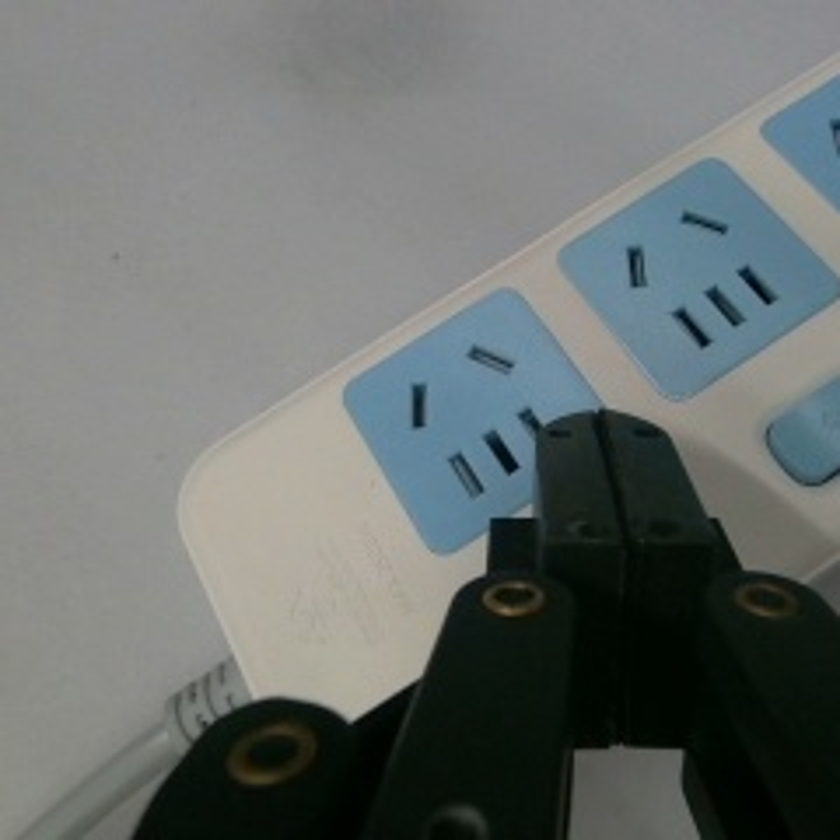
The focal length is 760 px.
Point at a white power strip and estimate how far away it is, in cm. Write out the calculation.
Position in the image: (754, 330)
Opposite edges: (596, 203), (827, 566)
Size in the image = sqrt((827 - 596)**2 + (566 - 203)**2) = 430 px
Physical size ~ 6.9 cm
Distance = focal length * physical size / size in the image = 760 * 6.9 / 430 = 12.2 cm
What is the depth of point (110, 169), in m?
0.189
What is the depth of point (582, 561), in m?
0.074
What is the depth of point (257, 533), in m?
0.118
